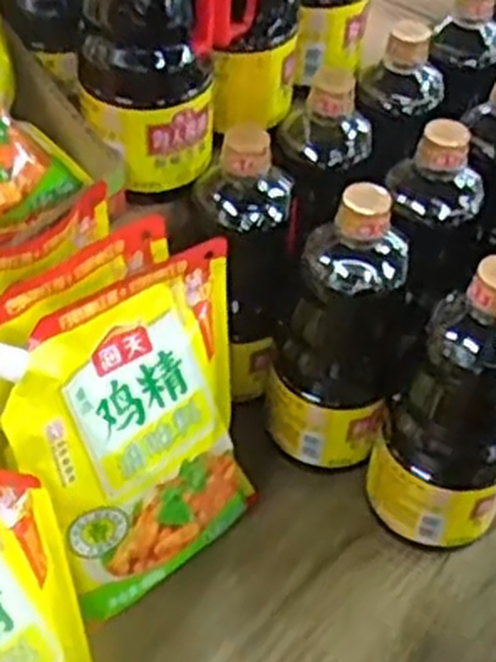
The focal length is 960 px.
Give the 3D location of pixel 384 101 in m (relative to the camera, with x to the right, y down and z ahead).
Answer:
(0.122, -0.206, 0.861)

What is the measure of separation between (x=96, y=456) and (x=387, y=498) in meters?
0.239

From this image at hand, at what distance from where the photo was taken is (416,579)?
0.750m

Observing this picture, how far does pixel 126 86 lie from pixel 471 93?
0.396 metres

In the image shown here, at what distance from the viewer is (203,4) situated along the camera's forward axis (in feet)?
2.314

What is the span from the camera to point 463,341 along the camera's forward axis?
67.5 centimetres

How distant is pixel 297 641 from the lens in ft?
2.348

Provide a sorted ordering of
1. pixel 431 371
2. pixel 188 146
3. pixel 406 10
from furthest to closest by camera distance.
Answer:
pixel 406 10
pixel 188 146
pixel 431 371

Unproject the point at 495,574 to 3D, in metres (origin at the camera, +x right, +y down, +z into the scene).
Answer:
(0.191, 0.188, 0.760)

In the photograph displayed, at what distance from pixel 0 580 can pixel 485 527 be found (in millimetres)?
374

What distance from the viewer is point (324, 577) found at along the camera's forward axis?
758mm

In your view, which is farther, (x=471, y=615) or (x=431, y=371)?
(x=471, y=615)

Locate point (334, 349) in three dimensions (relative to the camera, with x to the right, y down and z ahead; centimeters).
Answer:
(6.4, 1.4, 72.0)

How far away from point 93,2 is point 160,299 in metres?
0.214

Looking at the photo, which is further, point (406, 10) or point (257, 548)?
point (406, 10)

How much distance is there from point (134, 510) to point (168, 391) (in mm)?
85

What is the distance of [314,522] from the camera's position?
2.556 feet

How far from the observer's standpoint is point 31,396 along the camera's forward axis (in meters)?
0.582

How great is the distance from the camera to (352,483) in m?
0.786

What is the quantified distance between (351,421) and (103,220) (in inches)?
9.55

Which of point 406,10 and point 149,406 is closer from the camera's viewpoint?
point 149,406

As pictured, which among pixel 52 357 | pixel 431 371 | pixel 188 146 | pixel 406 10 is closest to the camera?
pixel 52 357

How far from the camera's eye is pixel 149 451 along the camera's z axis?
64.2cm
